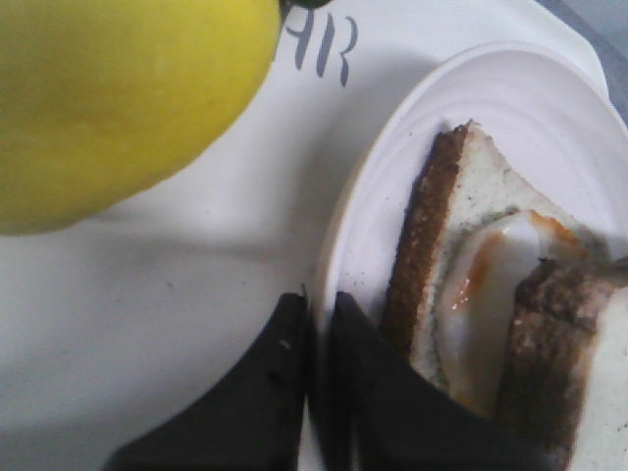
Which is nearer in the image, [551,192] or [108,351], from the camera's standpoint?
[108,351]

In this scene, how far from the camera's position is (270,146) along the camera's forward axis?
0.169 m

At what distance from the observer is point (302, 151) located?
179 mm

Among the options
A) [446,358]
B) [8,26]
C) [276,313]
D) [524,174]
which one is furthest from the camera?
[524,174]

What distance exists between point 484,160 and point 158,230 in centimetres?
10.9

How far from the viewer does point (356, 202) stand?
12.2 centimetres

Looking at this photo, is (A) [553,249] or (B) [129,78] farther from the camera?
(A) [553,249]

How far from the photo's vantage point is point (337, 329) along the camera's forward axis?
105 mm

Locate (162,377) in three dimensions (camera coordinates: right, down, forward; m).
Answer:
(-0.042, 0.045, 0.134)

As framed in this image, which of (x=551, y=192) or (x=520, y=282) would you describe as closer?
(x=520, y=282)

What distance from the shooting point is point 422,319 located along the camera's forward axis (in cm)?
14.9

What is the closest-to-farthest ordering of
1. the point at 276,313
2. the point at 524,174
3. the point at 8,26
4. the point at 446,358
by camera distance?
1. the point at 8,26
2. the point at 276,313
3. the point at 446,358
4. the point at 524,174

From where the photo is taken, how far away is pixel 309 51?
187 millimetres

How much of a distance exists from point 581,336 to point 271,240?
9.7 centimetres

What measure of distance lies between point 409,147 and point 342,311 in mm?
81

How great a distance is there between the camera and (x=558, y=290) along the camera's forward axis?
14.1 cm

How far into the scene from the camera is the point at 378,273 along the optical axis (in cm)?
16.0

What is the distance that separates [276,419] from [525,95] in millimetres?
171

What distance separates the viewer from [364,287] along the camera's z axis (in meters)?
0.155

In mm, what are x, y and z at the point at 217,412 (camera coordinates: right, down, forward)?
(-14, 28, 69)

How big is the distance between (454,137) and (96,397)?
13.4cm

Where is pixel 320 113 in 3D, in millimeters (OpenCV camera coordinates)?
(2, -39, 188)

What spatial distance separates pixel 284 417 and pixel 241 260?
9.0 centimetres
